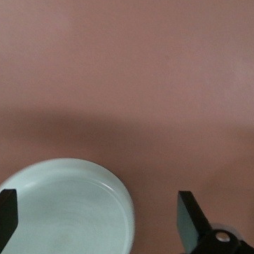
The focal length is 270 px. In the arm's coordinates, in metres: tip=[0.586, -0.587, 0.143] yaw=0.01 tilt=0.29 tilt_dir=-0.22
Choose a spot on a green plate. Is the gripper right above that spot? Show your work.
Green plate: pixel (64, 213)
Where the gripper would land: (68, 130)
Gap right in the image ≈ -0.012 m
Gap up in the image ≈ -0.081 m
Image right, in the arm's axes = (cos(yaw), sin(yaw)) = (cos(0.01), sin(0.01)) = (1.000, 0.010)
Image up, in the arm's axes = (-sin(yaw), cos(yaw)) = (-0.010, 1.000)
Move = gap right * image right + gap up * image up = -0.012 * (1.000, 0.010) + (-0.081) * (-0.010, 1.000) = (-0.011, -0.081) m
Target = tip + move = (0.586, -0.587) + (-0.011, -0.081) = (0.575, -0.668) m
Distance to move = sqrt((-0.011)^2 + (-0.081)^2) = 0.082 m
Lined up (within 0.02 m)? 0.082 >= 0.02, so no
